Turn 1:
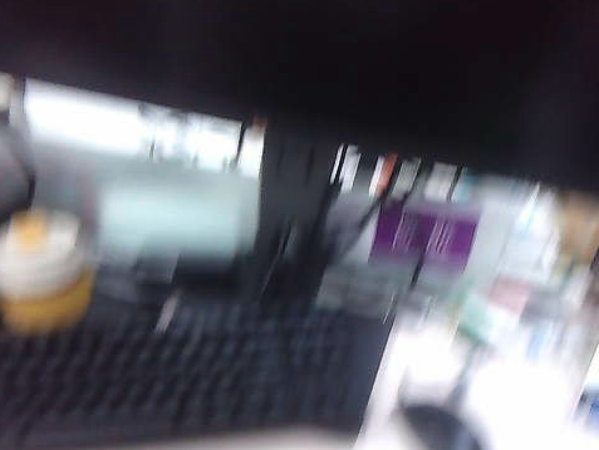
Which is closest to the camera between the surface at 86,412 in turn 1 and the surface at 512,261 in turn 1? the surface at 86,412 in turn 1
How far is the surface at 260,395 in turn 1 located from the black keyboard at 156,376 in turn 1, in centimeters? approximately 10 centimetres
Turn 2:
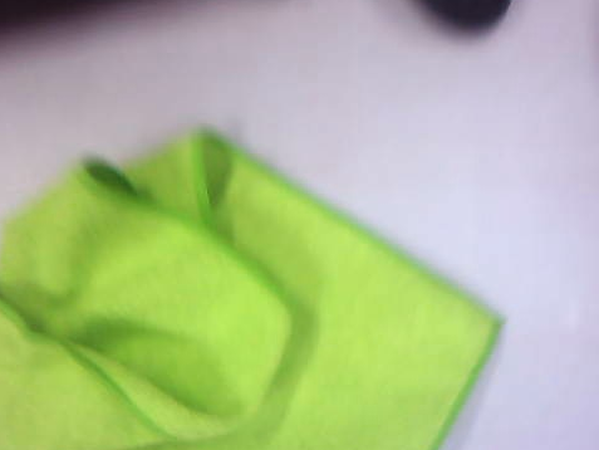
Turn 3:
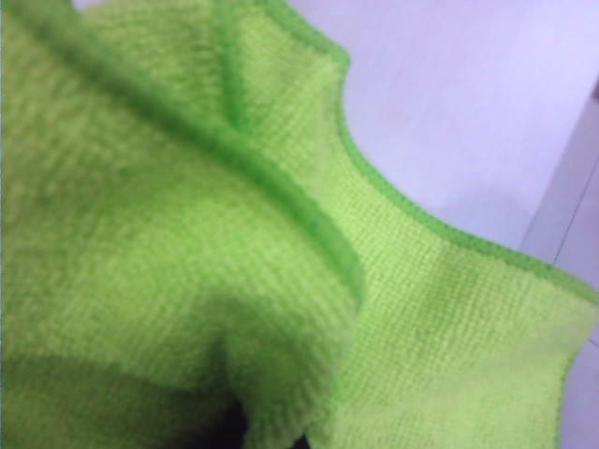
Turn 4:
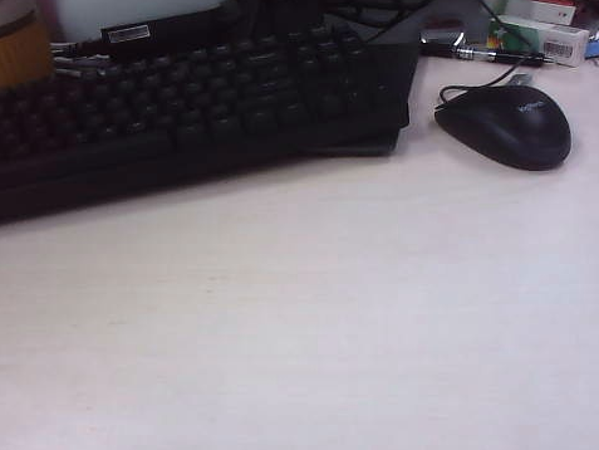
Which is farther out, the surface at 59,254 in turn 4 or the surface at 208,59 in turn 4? the surface at 208,59 in turn 4
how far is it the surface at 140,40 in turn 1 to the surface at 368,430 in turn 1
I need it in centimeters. approximately 39 centimetres
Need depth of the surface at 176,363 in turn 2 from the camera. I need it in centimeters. approximately 26 centimetres
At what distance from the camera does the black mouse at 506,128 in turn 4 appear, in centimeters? approximately 38 centimetres
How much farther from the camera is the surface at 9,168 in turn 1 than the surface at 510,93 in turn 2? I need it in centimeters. 36 centimetres
